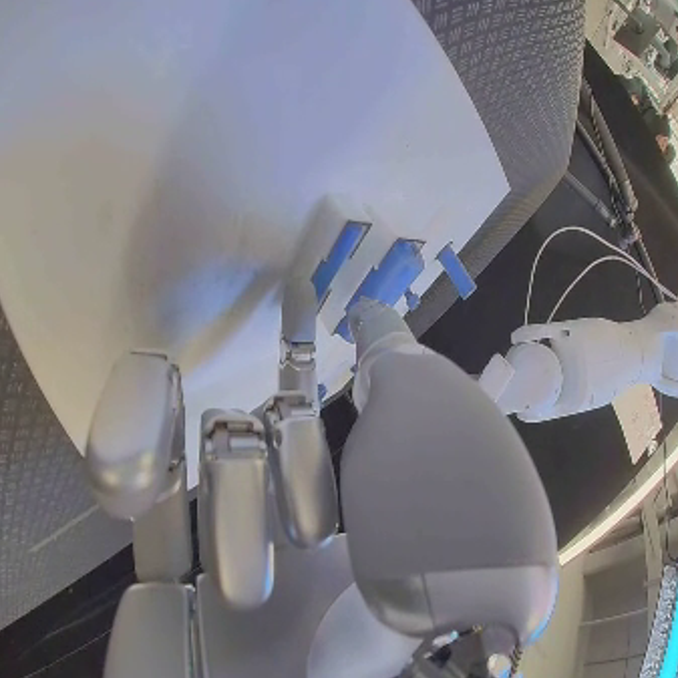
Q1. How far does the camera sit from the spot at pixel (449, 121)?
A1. Around 119 millimeters.

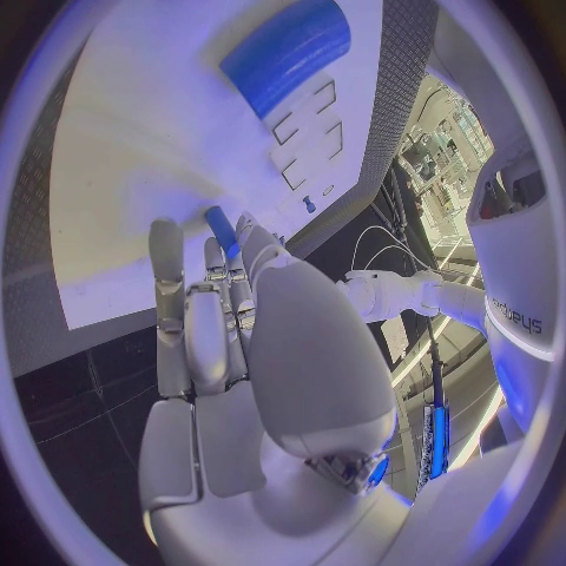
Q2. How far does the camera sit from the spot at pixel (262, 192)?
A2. Around 168 millimeters.

